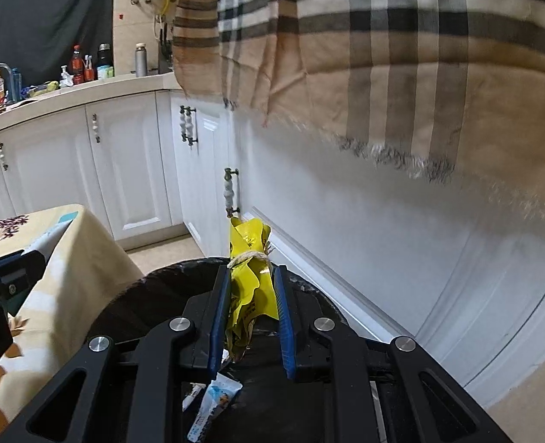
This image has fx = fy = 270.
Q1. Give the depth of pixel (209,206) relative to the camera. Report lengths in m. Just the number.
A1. 0.801

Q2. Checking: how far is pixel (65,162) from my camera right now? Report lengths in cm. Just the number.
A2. 79.7

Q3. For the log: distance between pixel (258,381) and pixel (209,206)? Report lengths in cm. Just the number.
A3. 60.1

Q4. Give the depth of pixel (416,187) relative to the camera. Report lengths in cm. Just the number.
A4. 23.1

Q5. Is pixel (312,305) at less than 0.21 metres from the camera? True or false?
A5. true

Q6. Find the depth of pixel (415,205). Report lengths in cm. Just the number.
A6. 23.6

